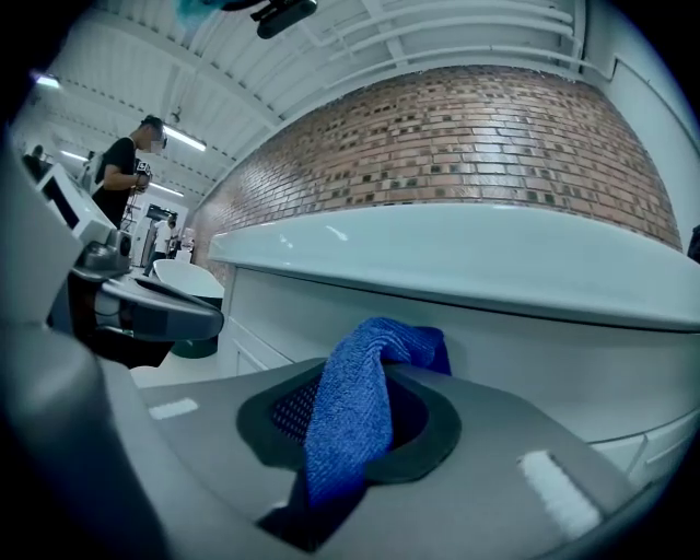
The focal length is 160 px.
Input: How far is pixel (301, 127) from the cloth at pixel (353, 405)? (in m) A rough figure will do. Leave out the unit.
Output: 2.00
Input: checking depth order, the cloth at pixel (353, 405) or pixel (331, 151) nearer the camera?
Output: cloth at pixel (353, 405)
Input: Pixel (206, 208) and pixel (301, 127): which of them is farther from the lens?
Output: pixel (206, 208)
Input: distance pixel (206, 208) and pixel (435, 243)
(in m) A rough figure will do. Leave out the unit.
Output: 4.85
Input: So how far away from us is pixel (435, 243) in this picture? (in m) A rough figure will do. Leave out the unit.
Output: 0.08
